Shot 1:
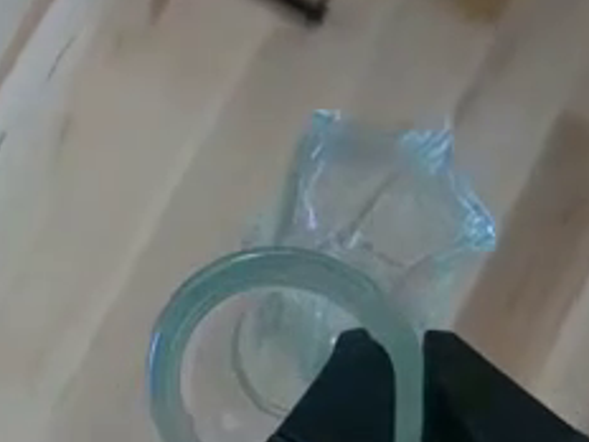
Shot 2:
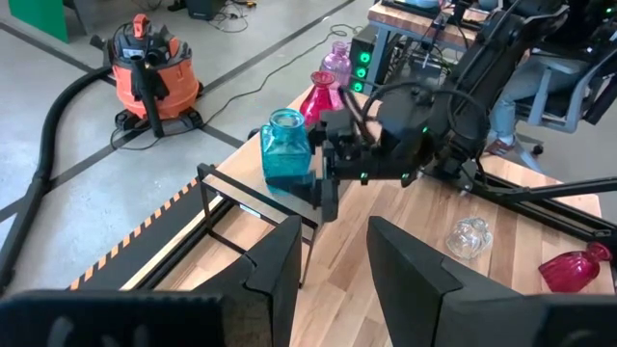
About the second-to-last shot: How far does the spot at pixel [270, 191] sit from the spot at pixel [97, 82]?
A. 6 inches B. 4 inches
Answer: B. 4 inches
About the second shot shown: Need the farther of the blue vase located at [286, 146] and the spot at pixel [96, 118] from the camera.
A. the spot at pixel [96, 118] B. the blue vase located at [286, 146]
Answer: A. the spot at pixel [96, 118]
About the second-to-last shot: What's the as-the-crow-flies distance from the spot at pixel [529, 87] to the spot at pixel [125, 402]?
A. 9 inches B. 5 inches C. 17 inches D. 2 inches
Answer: A. 9 inches
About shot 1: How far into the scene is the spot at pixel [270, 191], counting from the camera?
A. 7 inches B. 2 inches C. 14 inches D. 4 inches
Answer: C. 14 inches
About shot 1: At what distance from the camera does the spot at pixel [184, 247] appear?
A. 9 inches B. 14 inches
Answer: B. 14 inches
